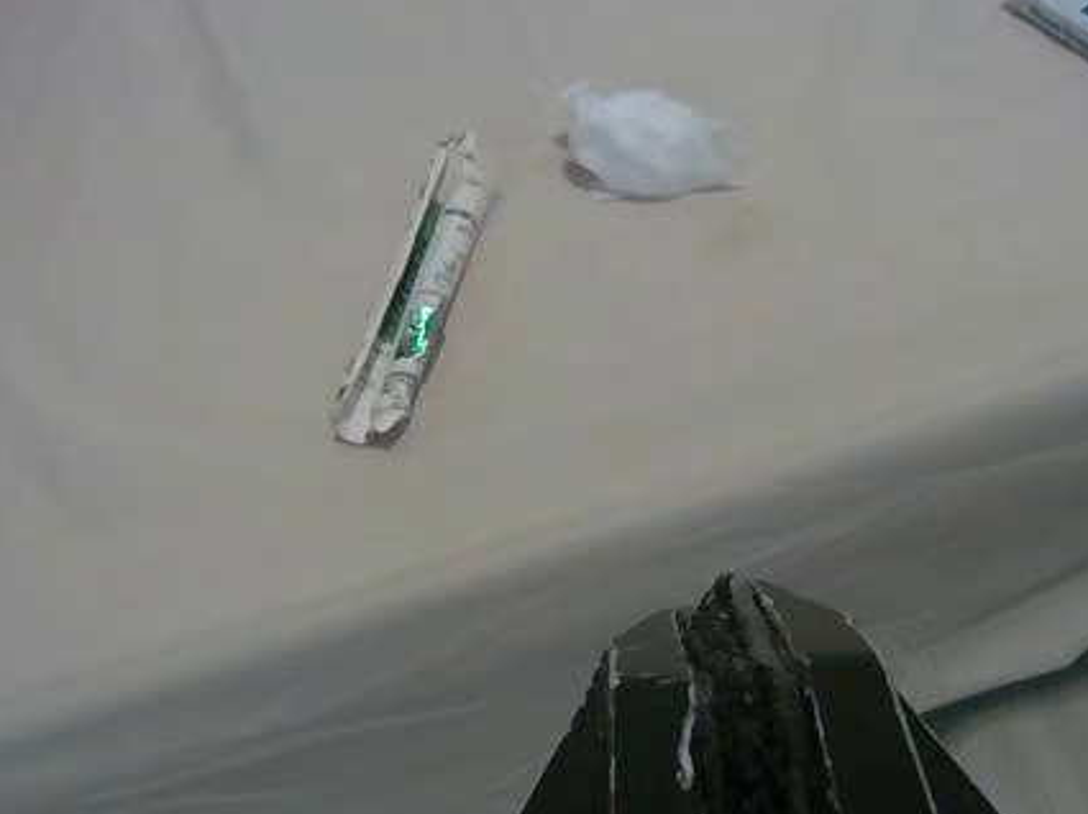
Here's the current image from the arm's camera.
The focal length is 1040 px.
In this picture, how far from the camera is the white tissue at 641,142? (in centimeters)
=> ~27.2 cm
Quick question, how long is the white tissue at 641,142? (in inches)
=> ~1.7 in
